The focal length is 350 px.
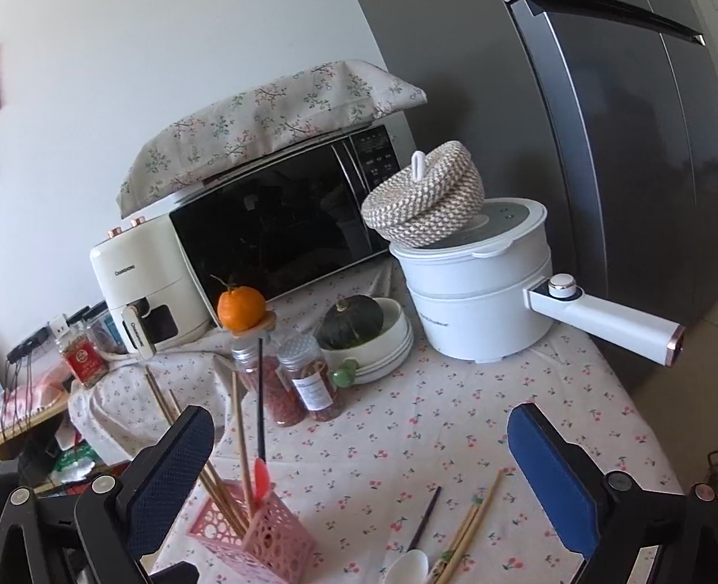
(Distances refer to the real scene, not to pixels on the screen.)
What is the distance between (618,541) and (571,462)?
0.094 ft

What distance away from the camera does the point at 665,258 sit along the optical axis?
19.92 inches

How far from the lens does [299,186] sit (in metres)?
0.629

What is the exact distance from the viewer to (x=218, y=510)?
283 millimetres

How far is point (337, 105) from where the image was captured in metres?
0.575

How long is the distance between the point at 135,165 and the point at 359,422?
566 millimetres

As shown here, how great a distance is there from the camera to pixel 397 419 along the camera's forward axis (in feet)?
1.456

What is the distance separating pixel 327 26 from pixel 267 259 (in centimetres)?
72.4

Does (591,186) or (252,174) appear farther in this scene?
(252,174)

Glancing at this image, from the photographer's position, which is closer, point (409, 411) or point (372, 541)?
point (372, 541)

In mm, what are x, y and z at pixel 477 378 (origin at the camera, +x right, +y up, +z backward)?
(163, -118, -457)

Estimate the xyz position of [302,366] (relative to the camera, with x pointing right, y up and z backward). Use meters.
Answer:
(-0.074, -0.097, -0.455)

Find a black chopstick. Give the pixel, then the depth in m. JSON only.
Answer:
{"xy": [421, 526], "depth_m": 0.284}

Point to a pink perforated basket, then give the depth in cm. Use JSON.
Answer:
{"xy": [268, 538], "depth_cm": 25.4}

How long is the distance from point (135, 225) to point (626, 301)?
0.996 meters

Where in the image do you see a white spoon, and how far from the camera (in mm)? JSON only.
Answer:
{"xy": [402, 578], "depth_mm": 233}

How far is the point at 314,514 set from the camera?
0.341 meters

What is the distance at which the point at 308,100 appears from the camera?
0.568 meters

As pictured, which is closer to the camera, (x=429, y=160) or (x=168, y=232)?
(x=429, y=160)

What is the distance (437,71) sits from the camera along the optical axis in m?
0.657
